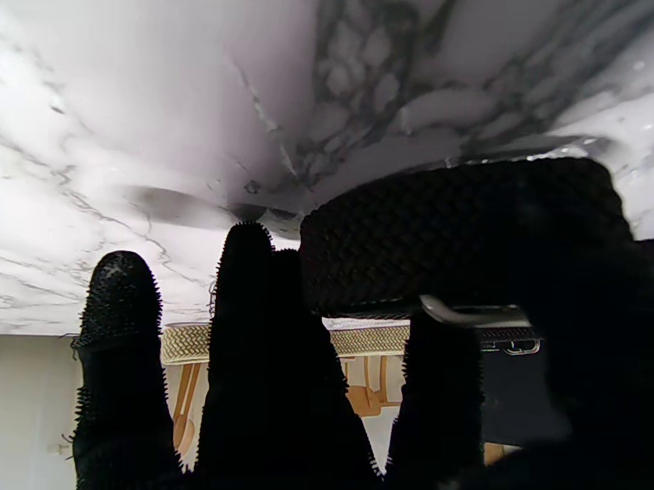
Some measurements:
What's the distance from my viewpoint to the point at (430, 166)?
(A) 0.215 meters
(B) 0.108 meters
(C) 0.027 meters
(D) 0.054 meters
B

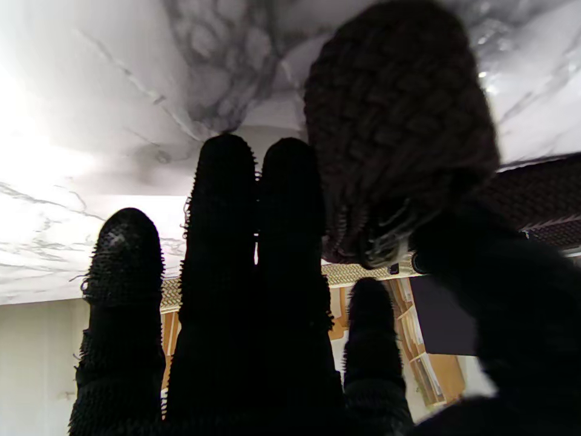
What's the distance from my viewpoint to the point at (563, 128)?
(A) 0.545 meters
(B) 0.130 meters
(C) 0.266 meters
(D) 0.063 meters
B

